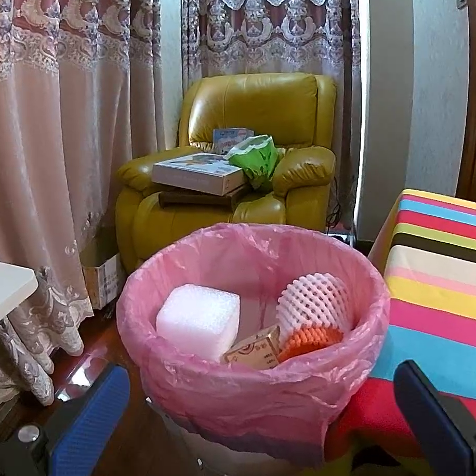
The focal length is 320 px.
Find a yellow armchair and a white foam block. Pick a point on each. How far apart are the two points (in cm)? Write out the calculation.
Yellow armchair: pixel (287, 106), depth ≈ 145.5 cm
White foam block: pixel (198, 319), depth ≈ 29.2 cm
Offset in the image plane ≈ 92.3 cm
Depth offset = 145.5 - 29.2 = 116.3 cm
Total distance = √(offset in the image plane² + depth offset²) = √(92.3² + 116.3²) = 148.5 cm
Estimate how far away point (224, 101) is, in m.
1.520
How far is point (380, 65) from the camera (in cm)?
130.5
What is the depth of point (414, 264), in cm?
37.0
